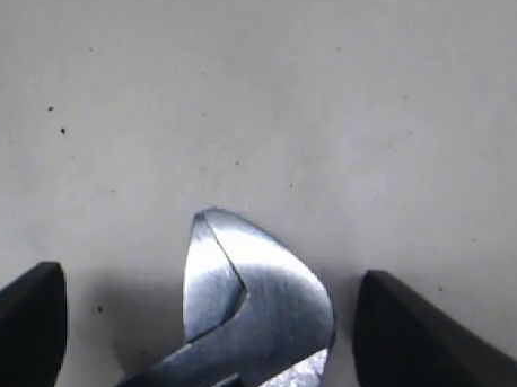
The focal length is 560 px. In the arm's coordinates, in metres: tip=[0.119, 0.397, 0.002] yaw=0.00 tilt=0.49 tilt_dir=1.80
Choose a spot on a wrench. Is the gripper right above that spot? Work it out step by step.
Wrench: pixel (257, 344)
Spot straight below the gripper: (204, 324)
Gap right in the picture ≈ 0.012 m
Gap up in the picture ≈ -0.003 m
Picture right, in the arm's axes = (cos(yaw), sin(yaw)) = (cos(0.00), sin(0.00)) = (1.000, 0.000)
Picture up, in the arm's axes = (-sin(yaw), cos(yaw)) = (0.000, 1.000)
Move = gap right · picture right + gap up · picture up = 0.012 · (1.000, 0.000) + (-0.003) · (0.000, 1.000) = (0.012, -0.003) m
New position = tip + move = (0.119, 0.397) + (0.012, -0.003) = (0.131, 0.394) m
Distance to move = √(0.012² + (-0.003)²) = 0.012 m
Lined up (within 0.02 m)? 0.012 < 0.02, so yes
